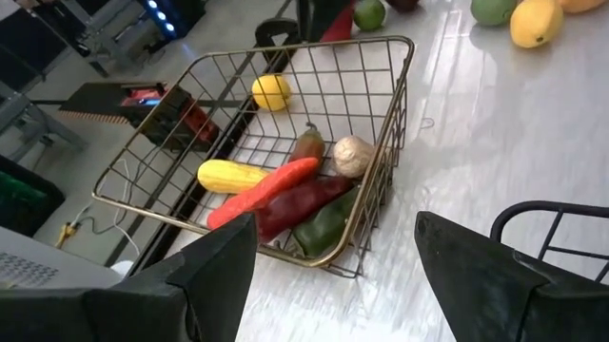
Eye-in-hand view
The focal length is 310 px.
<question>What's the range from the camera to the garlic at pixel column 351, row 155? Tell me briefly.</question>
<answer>Estimated at 0.33 metres.</answer>
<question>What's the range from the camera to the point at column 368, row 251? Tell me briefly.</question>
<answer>Estimated at 0.30 metres.</answer>
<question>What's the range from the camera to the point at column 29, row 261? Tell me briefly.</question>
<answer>Estimated at 1.16 metres.</answer>
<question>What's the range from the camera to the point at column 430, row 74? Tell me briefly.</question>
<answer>Estimated at 0.41 metres.</answer>
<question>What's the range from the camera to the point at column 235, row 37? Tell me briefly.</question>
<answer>Estimated at 2.79 metres.</answer>
